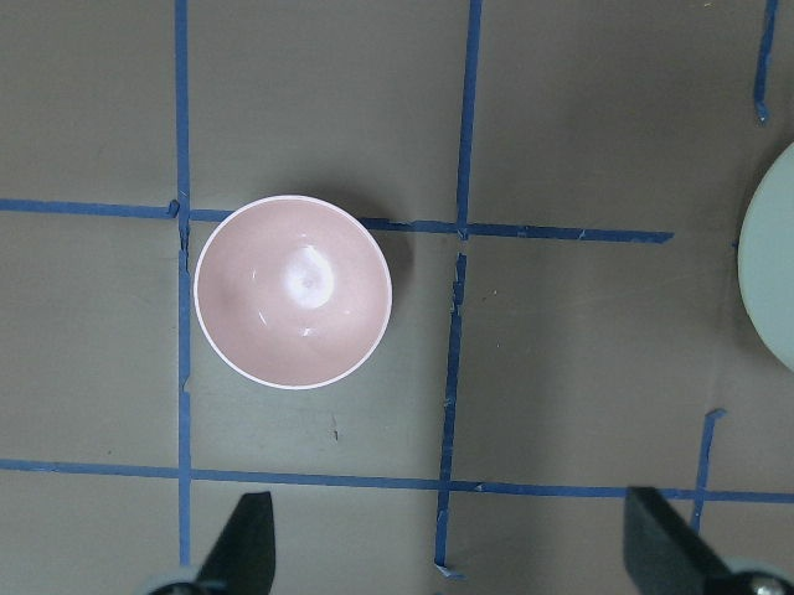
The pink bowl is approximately 0.15m in width.
